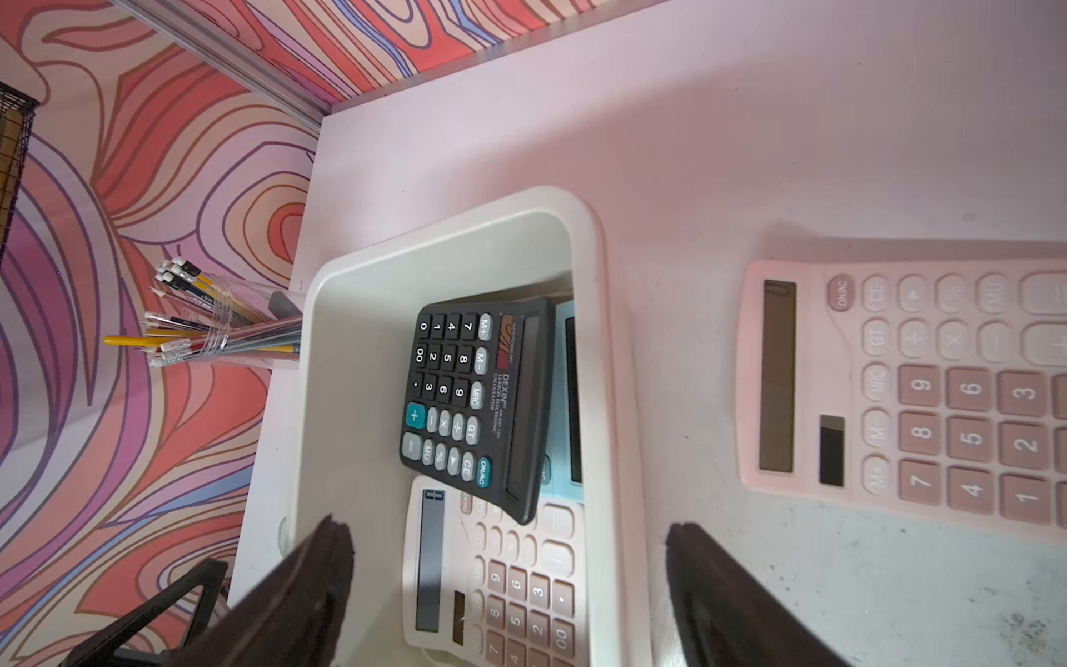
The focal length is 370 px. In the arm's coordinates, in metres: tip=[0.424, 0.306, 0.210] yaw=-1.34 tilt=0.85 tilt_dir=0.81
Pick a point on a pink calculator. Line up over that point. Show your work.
Pink calculator: pixel (923, 393)
Going straight down, the gripper lands at: (596, 504)
Offset right in the picture ≈ 0.128 m
Offset up in the picture ≈ 0.043 m
Picture right, in the arm's axes = (cos(yaw), sin(yaw)) = (cos(-1.34), sin(-1.34)) = (0.229, -0.973)
Picture up, in the arm's axes = (-sin(yaw), cos(yaw)) = (0.973, 0.229)
Move = offset right · picture right + offset up · picture up = 0.128 · (0.229, -0.973) + 0.043 · (0.973, 0.229) = (0.071, -0.115) m
Target = tip + move = (0.424, 0.306) + (0.071, -0.115) = (0.495, 0.191) m
Length of the move = √(0.071² + (-0.115)²) = 0.135 m
Lined up to begin with (within 0.02 m)? 0.135 ≥ 0.02, so no
